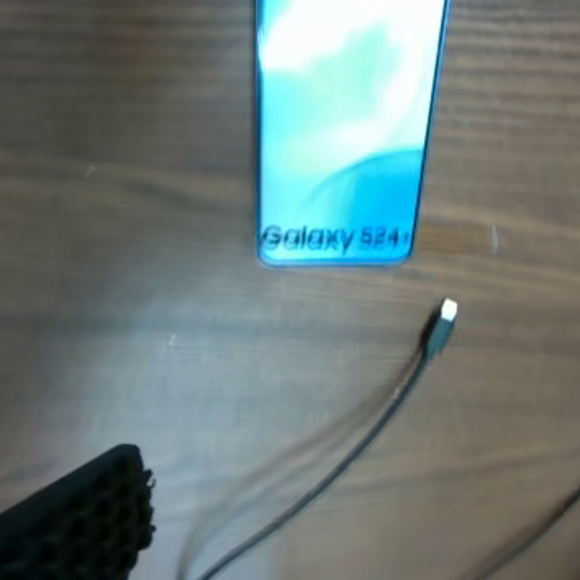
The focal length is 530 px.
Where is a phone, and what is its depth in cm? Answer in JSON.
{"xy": [347, 47], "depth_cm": 20.9}
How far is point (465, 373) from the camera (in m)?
0.314
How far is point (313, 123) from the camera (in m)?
0.220
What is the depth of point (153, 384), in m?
0.271
